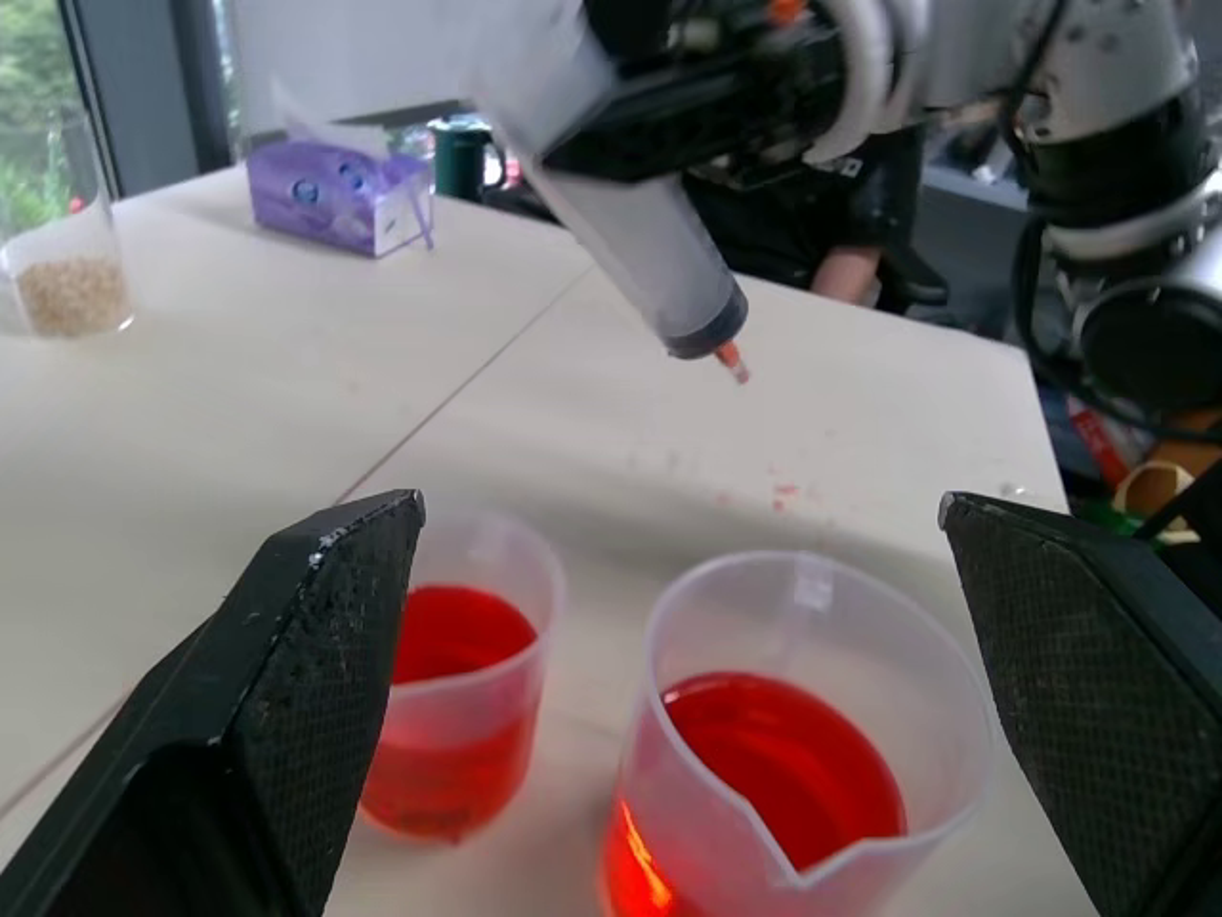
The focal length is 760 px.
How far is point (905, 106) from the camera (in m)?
0.230
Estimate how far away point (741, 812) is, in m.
0.161
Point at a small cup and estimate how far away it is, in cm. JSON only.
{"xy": [485, 597], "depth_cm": 25.9}
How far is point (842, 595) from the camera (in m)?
0.232
